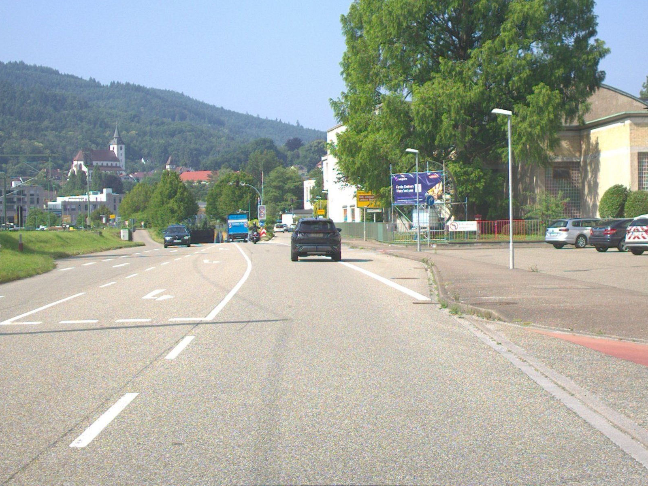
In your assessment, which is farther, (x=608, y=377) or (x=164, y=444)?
(x=608, y=377)

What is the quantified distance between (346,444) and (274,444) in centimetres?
50

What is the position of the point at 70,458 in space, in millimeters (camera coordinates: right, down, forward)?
(-1639, 1382, 8980)

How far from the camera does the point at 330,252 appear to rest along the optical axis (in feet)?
169

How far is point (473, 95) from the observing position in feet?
261

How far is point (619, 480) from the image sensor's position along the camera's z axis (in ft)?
27.4

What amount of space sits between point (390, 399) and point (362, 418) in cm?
125

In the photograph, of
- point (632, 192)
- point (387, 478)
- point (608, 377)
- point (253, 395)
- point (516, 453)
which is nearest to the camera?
point (387, 478)

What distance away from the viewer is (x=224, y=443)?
31.6 ft

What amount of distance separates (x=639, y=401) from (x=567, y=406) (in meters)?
0.69

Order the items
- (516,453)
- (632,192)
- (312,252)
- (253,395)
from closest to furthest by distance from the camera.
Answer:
(516,453)
(253,395)
(312,252)
(632,192)

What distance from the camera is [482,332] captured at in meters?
19.1

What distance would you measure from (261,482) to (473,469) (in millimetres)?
1334

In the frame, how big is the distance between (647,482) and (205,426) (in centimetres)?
350

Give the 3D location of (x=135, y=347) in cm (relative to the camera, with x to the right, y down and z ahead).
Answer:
(-229, 126, 1686)

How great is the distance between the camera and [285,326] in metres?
19.9

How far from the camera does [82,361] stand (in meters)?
15.3

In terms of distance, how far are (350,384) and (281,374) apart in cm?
107

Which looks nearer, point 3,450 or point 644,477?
point 644,477

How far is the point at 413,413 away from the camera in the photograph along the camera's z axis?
11.2m

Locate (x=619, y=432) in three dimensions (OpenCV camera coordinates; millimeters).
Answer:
(2186, 1391, 10260)

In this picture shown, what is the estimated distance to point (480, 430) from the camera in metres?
10.3

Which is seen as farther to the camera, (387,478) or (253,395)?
(253,395)
